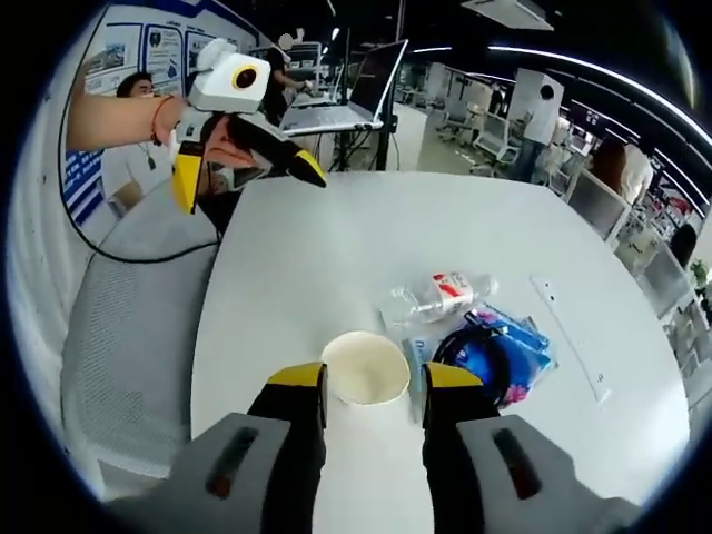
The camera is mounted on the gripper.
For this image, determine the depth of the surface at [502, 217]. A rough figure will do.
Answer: 54 cm.
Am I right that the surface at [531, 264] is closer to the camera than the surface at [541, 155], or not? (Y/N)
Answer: Y.
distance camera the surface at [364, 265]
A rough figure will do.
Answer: 37 cm.
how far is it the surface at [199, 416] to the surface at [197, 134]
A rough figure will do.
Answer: 29 cm.
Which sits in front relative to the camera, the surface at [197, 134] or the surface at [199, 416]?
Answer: The surface at [197, 134].
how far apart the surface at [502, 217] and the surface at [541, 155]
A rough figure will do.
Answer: 299 cm.
